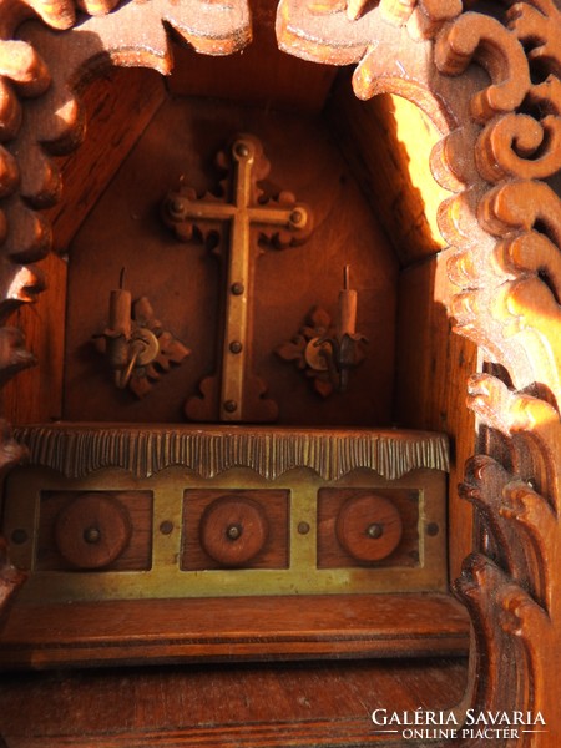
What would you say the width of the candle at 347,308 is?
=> A grasp on the candle at 347,308 requires a jaw opening of about 0.5 centimetres.
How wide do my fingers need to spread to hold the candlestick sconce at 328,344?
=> The estimated width of the candlestick sconce at 328,344 is 2.4 centimetres.
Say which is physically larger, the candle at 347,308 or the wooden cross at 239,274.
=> Of the wooden cross at 239,274 and the candle at 347,308, the one you would call bigger is the wooden cross.
